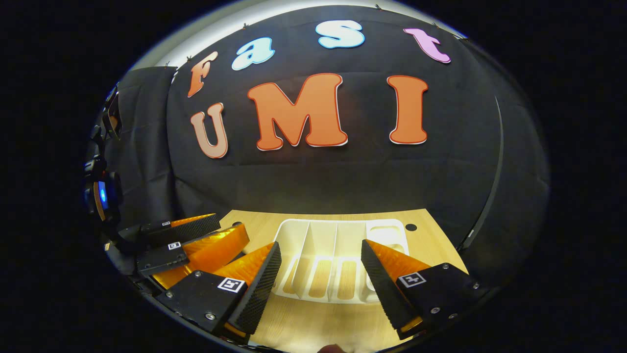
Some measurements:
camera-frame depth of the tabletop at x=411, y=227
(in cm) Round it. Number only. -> 56
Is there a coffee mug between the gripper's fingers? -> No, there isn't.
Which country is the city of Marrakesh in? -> Morocco
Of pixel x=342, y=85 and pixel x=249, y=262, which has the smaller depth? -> pixel x=249, y=262
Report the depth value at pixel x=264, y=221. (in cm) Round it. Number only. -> 75
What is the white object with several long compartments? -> It is a cutlery tray.
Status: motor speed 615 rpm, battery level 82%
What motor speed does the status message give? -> The motor speed is 615 rpm.
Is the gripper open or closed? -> The gripper is open.
